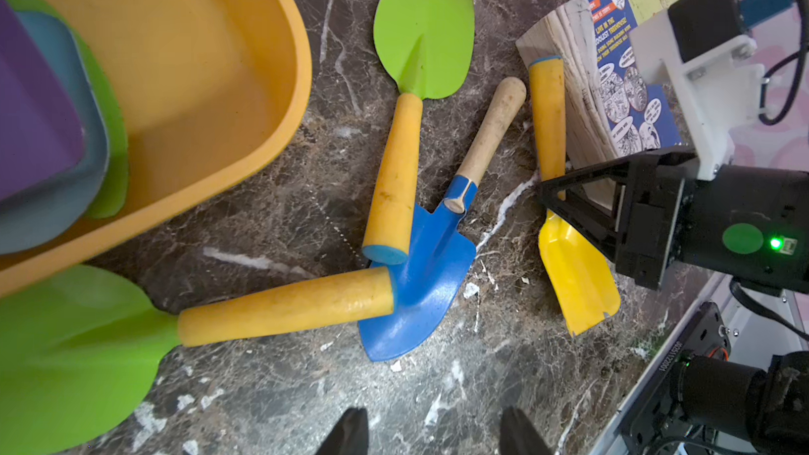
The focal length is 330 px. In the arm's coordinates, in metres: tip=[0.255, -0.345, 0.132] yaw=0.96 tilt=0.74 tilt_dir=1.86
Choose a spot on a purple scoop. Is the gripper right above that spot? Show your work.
Purple scoop: at (46, 130)
Going straight down, the gripper lands at: (334, 345)
Error right in the picture ~ -0.114 m
Error up in the picture ~ 0.091 m
Picture right, in the arm's axes = (cos(yaw), sin(yaw)) = (cos(0.96), sin(0.96)) = (0.574, 0.819)
Picture up, in the arm's axes = (-sin(yaw), cos(yaw)) = (-0.819, 0.574)
Move = error right * picture right + error up * picture up = -0.114 * (0.574, 0.819) + 0.091 * (-0.819, 0.574) = (-0.140, -0.041) m
New position = tip + move = (0.255, -0.345) + (-0.140, -0.041) = (0.115, -0.386) m
Length of the move = sqrt((-0.140)**2 + (-0.041)**2) = 0.146 m
Lined up (within 0.02 m)? 0.146 >= 0.02, so no
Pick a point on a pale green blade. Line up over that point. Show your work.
Pale green blade: at (423, 33)
Going straight down, the gripper lands at: (334, 345)
Error right in the picture ~ 0.051 m
Error up in the picture ~ 0.192 m
Picture right, in the arm's axes = (cos(yaw), sin(yaw)) = (cos(0.96), sin(0.96)) = (0.574, 0.819)
Picture up, in the arm's axes = (-sin(yaw), cos(yaw)) = (-0.819, 0.574)
Move = error right * picture right + error up * picture up = 0.051 * (0.574, 0.819) + 0.192 * (-0.819, 0.574) = (-0.128, 0.152) m
New position = tip + move = (0.255, -0.345) + (-0.128, 0.152) = (0.127, -0.193) m
Length of the move = sqrt((-0.128)**2 + 0.152**2) = 0.199 m
Lined up to begin with (within 0.02 m)? 0.199 >= 0.02, so no
